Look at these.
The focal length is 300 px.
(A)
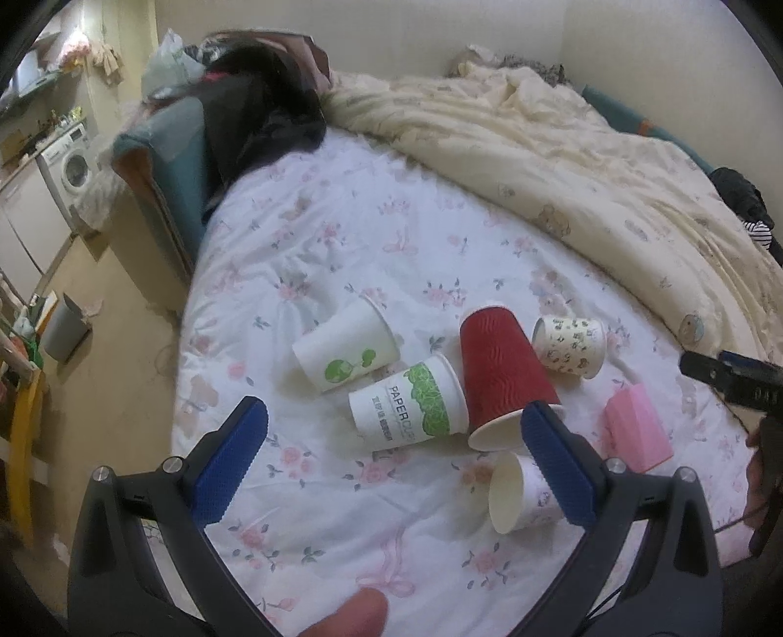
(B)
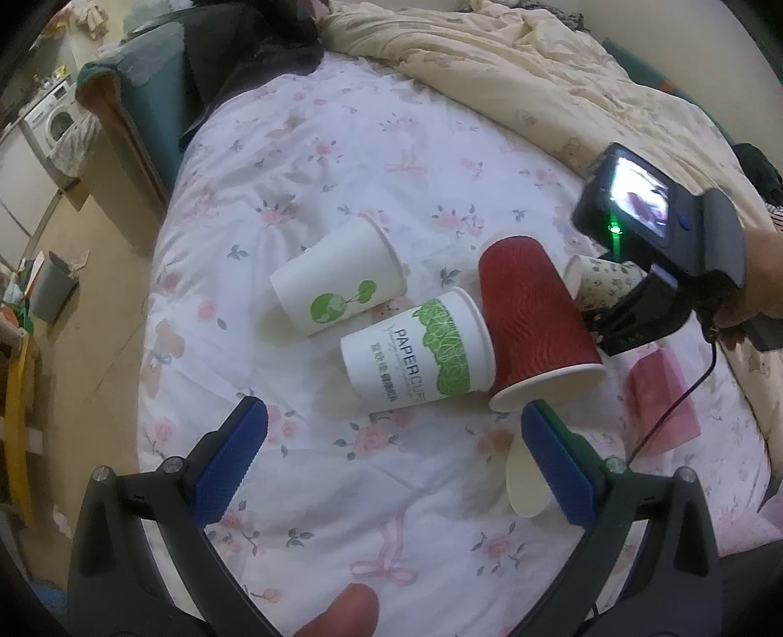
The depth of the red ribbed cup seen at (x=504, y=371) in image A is 229 millimeters.
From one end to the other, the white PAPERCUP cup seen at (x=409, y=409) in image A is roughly 85 millimeters.
